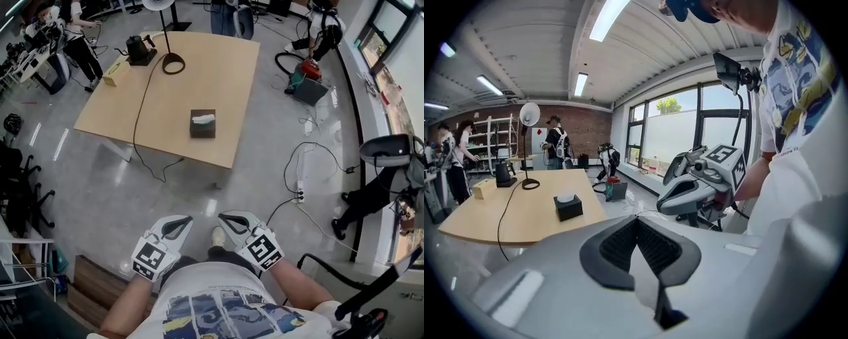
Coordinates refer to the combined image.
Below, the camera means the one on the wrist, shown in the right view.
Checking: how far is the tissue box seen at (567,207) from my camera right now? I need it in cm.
Its depth is about 37.7 centimeters.
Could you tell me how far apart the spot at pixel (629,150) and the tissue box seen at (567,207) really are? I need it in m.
Straight line: 3.660 meters.
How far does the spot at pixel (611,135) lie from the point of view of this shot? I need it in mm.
4483 millimeters from the camera.
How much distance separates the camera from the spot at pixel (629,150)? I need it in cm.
393.4 centimeters from the camera.
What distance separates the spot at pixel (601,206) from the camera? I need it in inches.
The spot at pixel (601,206) sits about 20.6 inches away.
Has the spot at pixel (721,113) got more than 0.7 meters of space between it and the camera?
yes
